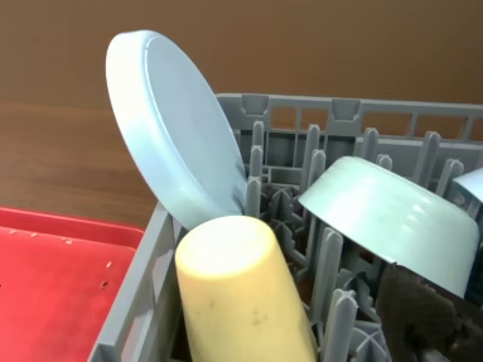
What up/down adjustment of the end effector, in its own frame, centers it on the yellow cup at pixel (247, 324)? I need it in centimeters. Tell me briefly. About 10.3 centimeters down.
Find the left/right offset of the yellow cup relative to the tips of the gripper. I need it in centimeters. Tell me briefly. Estimate: 3.2 centimeters to the right.
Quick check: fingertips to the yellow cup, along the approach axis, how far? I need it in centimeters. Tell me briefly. The yellow cup: 7.6 centimeters.
